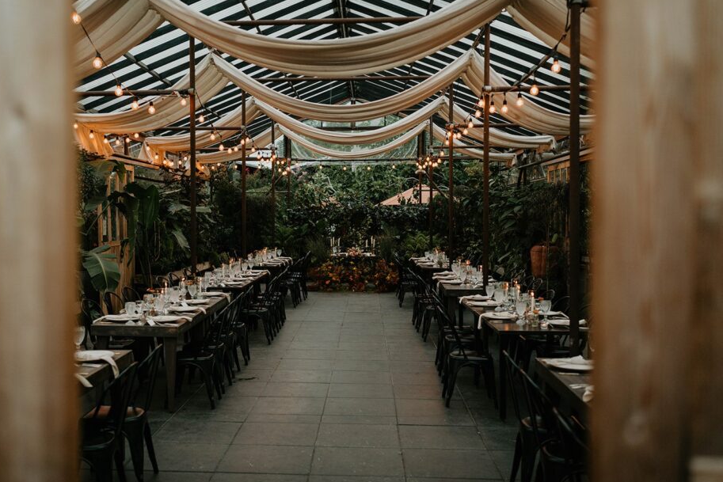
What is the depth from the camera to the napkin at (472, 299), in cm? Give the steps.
Opposite edges: (458, 300), (490, 298)
Real size across the view: about 35.3 cm
Size in the image = sqrt((490 - 458)^2 + (300 - 298)^2) = 32 px
Focal length: about 630 px
Distance = focal length * real size / size in the image = 630 * 35.3 / 32 = 695.0 cm
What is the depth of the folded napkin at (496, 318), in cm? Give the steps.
Opposite edges: (477, 325), (516, 315)
Real size across the view: about 36.3 cm
Size in the image = sqrt((516 - 477)^2 + (325 - 315)^2) = 40 px
Distance = focal length * real size / size in the image = 630 * 36.3 / 40 = 571.7 cm
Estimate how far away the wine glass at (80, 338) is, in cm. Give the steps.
Opposite edges: (81, 325), (78, 350)
Real size across the view: about 16.8 cm
Size in the image = sqrt((81 - 78)^2 + (350 - 325)^2) = 25 px
Distance = focal length * real size / size in the image = 630 * 16.8 / 25 = 423.4 cm
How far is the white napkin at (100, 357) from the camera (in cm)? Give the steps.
Opposite edges: (74, 352), (119, 370)
Real size across the view: about 29.6 cm
Size in the image = sqrt((119 - 74)^2 + (370 - 352)^2) = 48 px
Distance = focal length * real size / size in the image = 630 * 29.6 / 48 = 388.5 cm
